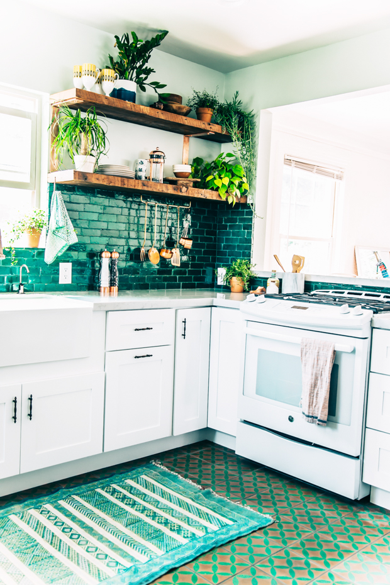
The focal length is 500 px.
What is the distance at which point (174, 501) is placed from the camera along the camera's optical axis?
94.2 inches

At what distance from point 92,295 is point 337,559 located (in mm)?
1808

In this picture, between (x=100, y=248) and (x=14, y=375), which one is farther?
(x=100, y=248)

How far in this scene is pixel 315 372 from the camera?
8.09 ft

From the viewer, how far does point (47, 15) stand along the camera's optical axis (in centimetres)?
292

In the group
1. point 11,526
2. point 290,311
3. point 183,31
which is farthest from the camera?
point 183,31

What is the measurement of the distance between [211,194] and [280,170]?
1.40 metres

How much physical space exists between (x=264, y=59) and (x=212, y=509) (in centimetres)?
297

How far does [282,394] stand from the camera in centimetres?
268

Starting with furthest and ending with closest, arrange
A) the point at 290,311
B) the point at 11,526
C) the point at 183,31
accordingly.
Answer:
the point at 183,31 > the point at 290,311 > the point at 11,526

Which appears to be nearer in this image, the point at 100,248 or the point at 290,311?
the point at 290,311

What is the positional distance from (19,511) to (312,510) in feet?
4.45

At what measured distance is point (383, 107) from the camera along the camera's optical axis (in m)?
4.65

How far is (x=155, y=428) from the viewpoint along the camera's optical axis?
2859 mm

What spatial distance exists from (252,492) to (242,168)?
7.29ft

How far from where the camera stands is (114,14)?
9.69ft

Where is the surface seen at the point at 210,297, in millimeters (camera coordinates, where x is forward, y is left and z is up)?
(3109, -95, -33)

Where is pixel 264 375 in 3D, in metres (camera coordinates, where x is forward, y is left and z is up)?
(2.78, -0.38, -0.46)

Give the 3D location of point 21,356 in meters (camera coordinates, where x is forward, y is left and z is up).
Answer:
(2.25, 0.78, -0.29)

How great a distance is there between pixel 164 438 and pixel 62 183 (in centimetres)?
165

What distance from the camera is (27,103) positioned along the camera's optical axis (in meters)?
2.98

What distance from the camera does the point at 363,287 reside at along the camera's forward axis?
10.2 ft
